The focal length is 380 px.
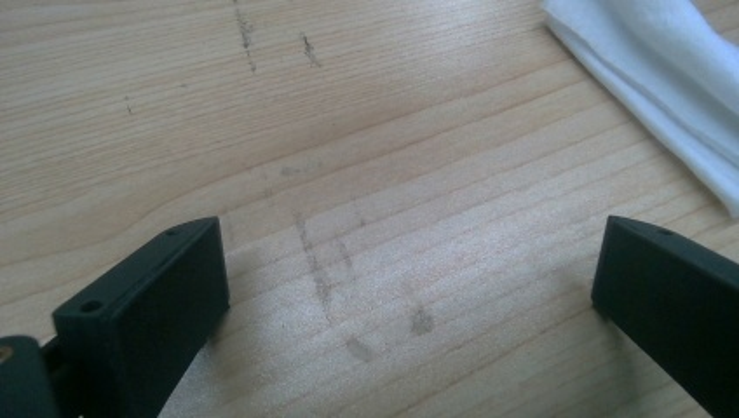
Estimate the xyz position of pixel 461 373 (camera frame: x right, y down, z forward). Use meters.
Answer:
(0.023, 0.041, 0.094)

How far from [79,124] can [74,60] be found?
0.102ft

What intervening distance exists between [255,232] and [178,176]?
1.25 inches

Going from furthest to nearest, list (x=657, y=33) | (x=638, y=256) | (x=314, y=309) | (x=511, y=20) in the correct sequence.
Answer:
(x=511, y=20), (x=657, y=33), (x=314, y=309), (x=638, y=256)

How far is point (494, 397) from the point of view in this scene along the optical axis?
0.301 ft

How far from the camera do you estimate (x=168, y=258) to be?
6.7 cm

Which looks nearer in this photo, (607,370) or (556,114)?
(607,370)

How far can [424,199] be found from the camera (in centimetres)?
11.3

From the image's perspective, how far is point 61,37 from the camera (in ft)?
0.464

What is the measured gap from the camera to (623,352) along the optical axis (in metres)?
0.096

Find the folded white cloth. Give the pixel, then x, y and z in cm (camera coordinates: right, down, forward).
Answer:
[647, 79], at (9.3, -4.4, 12.5)

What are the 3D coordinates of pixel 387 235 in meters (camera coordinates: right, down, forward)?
(0.005, 0.008, 0.108)

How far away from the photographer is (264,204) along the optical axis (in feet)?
0.369

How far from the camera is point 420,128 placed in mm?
124

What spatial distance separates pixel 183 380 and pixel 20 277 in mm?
56

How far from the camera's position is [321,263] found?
0.345ft

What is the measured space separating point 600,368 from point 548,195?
0.158 feet

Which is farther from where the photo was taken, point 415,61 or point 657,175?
point 415,61
